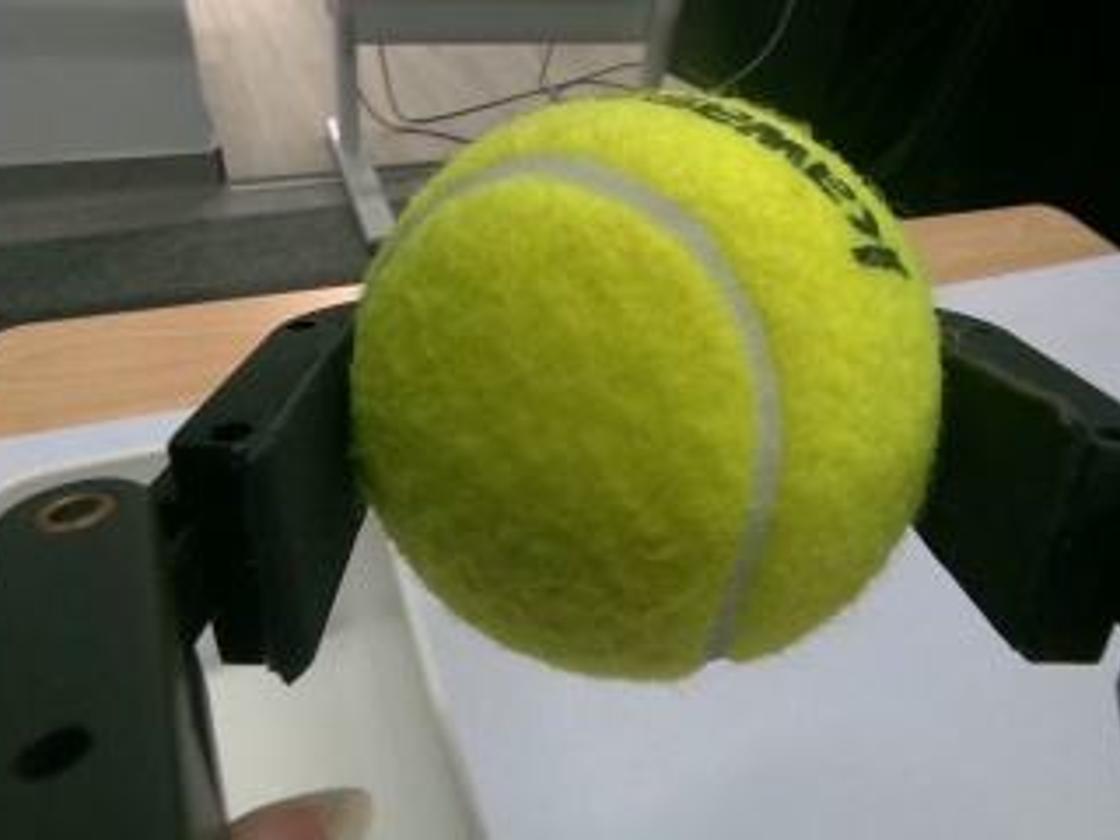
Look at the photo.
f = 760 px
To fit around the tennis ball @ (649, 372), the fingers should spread 6.6 centimeters.
